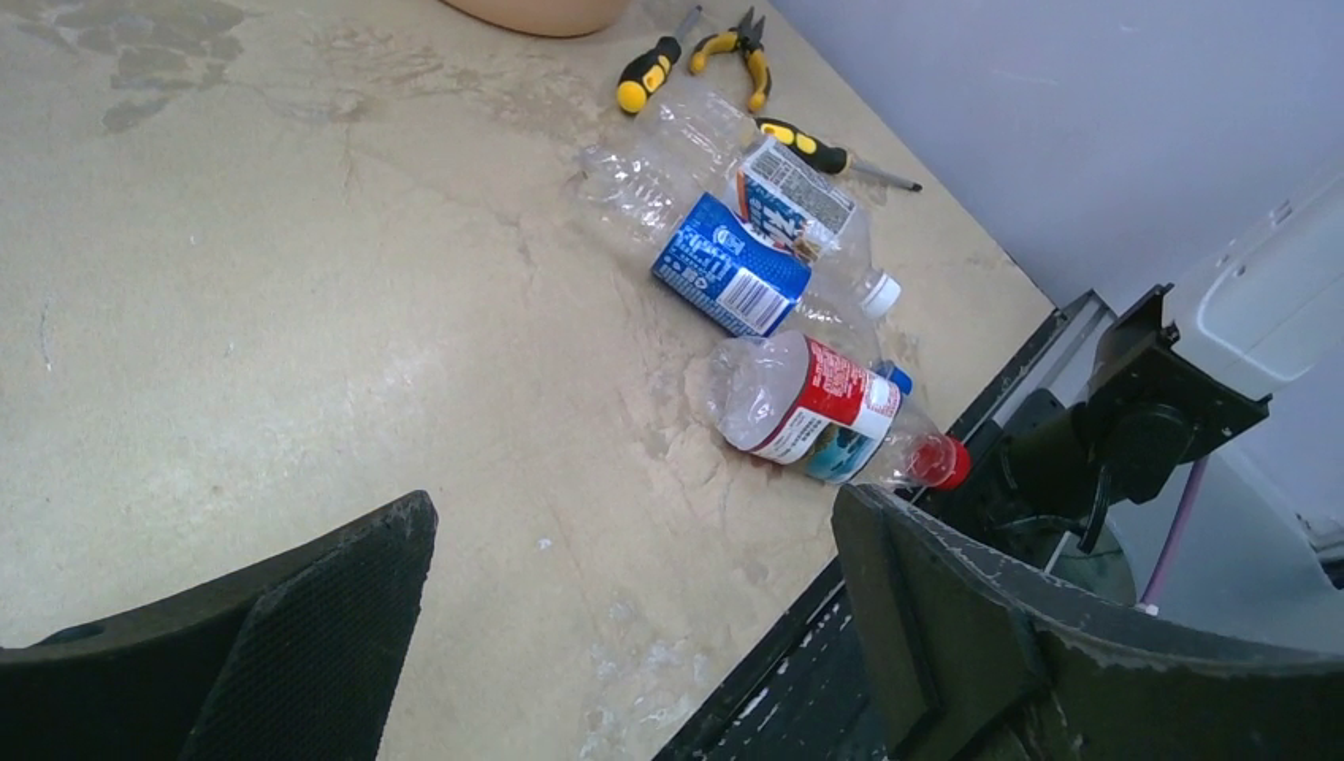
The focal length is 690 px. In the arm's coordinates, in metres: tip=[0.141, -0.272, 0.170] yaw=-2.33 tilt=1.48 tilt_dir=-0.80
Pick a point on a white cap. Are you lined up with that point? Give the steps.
White cap: pixel (880, 300)
Going straight down, the gripper lands at: (490, 664)
Offset right in the picture ≈ 0.196 m
Offset up in the picture ≈ 0.228 m
Picture right, in the arm's axes = (cos(yaw), sin(yaw)) = (cos(-2.33), sin(-2.33)) = (-0.688, -0.725)
Picture up, in the arm's axes = (-sin(yaw), cos(yaw)) = (0.725, -0.688)
Move = offset right * picture right + offset up * picture up = 0.196 * (-0.688, -0.725) + 0.228 * (0.725, -0.688) = (0.030, -0.299) m
New position = tip + move = (0.141, -0.272) + (0.030, -0.299) = (0.171, -0.571) m
Length of the move = sqrt(0.030^2 + (-0.299)^2) = 0.301 m
Lined up (within 0.02 m)? 0.301 >= 0.02, so no
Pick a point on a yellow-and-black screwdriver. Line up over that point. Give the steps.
Yellow-and-black screwdriver: pixel (645, 70)
Going straight down, the gripper lands at: (490, 664)
Offset right in the picture ≈ 0.033 m
Offset up in the picture ≈ 0.387 m
Picture right, in the arm's axes = (cos(yaw), sin(yaw)) = (cos(-2.33), sin(-2.33)) = (-0.688, -0.725)
Picture up, in the arm's axes = (-sin(yaw), cos(yaw)) = (0.725, -0.688)
Move = offset right * picture right + offset up * picture up = 0.033 * (-0.688, -0.725) + 0.387 * (0.725, -0.688) = (0.258, -0.290) m
New position = tip + move = (0.141, -0.272) + (0.258, -0.290) = (0.399, -0.562) m
Length of the move = sqrt(0.258^2 + (-0.290)^2) = 0.388 m
Lined up before the move (within 0.02 m)? 0.388 >= 0.02, so no
